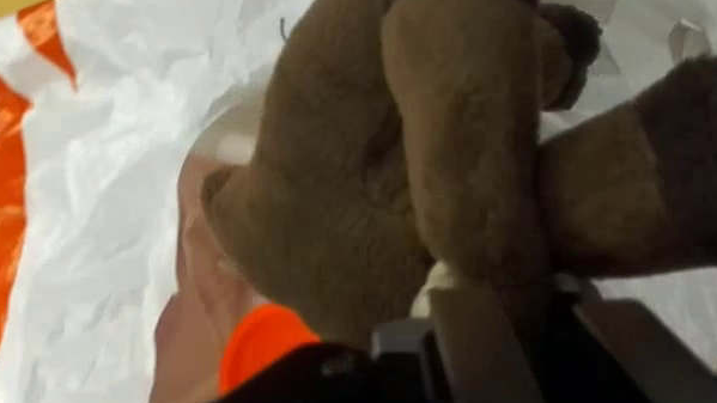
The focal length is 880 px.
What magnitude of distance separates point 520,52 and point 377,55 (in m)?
0.027

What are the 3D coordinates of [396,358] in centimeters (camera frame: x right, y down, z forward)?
(0.6, 2.3, 12.9)

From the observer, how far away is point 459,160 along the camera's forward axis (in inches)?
5.18

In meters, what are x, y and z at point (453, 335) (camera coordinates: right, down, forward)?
(0.013, 0.019, 0.124)

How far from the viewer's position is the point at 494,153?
131mm

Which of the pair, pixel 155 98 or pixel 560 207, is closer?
pixel 560 207

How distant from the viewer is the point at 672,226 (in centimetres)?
12.1

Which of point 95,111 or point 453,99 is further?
point 95,111

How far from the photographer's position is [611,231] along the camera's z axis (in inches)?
5.02

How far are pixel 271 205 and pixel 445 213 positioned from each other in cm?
4.9

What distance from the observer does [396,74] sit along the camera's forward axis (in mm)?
141

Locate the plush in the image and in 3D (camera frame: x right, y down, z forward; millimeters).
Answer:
[354, 168], at (-1, -6, 162)

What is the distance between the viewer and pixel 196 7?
0.288 metres

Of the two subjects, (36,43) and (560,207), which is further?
(36,43)

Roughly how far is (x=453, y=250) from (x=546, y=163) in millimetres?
20

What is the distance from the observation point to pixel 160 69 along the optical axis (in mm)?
299

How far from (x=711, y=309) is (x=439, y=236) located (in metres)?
0.160

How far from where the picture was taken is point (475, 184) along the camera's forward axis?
0.131 m
